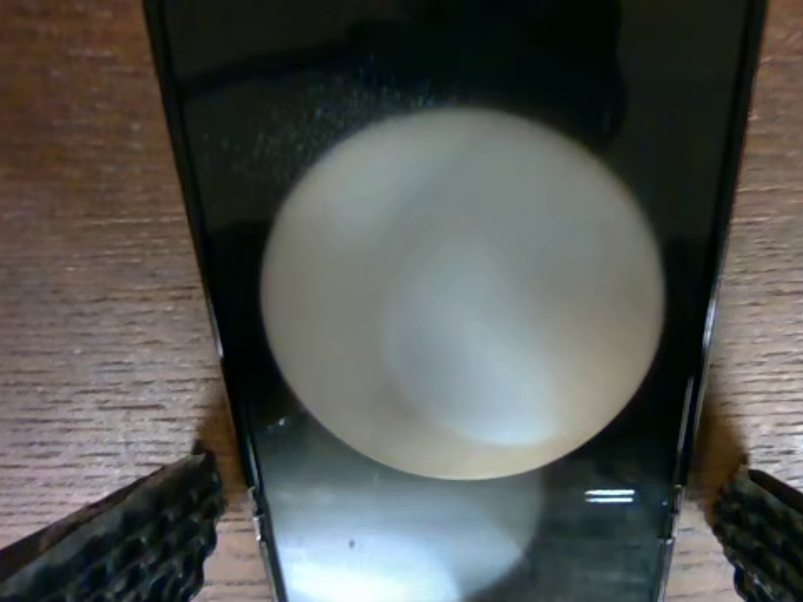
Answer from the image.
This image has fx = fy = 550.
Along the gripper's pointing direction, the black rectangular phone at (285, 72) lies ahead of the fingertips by 0.6 centimeters.
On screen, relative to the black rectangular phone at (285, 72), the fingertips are lower.
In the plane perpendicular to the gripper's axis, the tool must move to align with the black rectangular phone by 2.5 centimeters left and 6.8 centimeters up.
